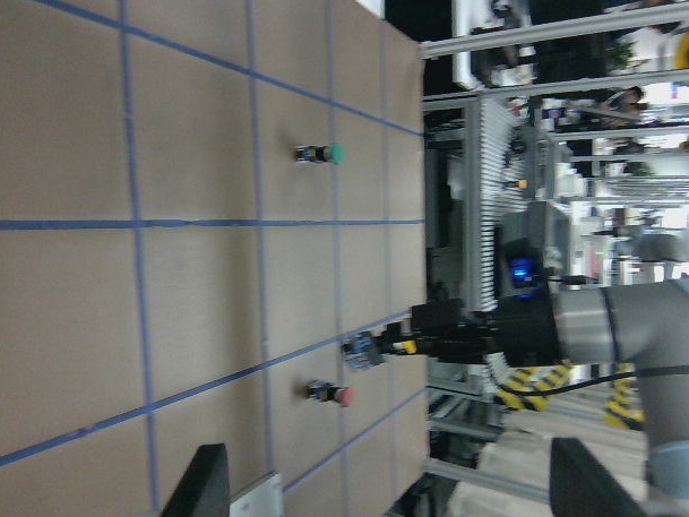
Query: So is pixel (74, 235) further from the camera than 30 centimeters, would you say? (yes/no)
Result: Yes
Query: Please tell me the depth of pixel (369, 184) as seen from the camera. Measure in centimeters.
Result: 118.9 centimeters
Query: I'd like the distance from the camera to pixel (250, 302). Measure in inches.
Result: 33.6 inches
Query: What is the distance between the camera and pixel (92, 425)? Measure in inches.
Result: 24.4 inches
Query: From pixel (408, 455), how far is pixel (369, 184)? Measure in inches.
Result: 29.9 inches
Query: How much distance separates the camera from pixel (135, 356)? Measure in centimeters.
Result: 66.7 centimeters
